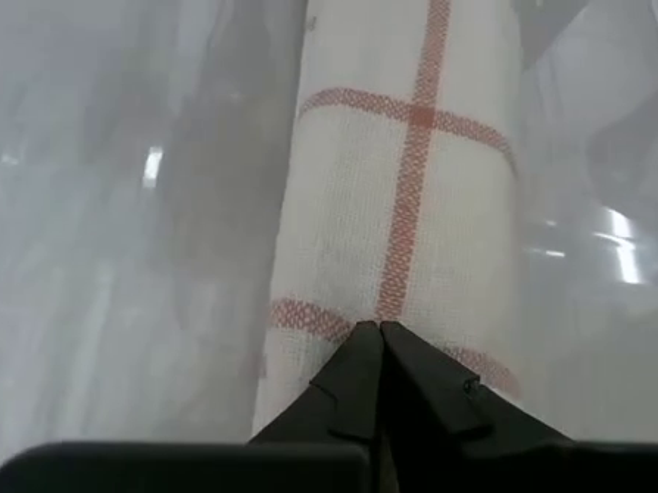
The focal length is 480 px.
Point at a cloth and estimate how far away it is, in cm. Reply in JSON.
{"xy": [396, 245], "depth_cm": 12.2}
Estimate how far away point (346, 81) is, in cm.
14.0
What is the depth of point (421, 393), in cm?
7.4
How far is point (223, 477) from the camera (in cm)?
3.5
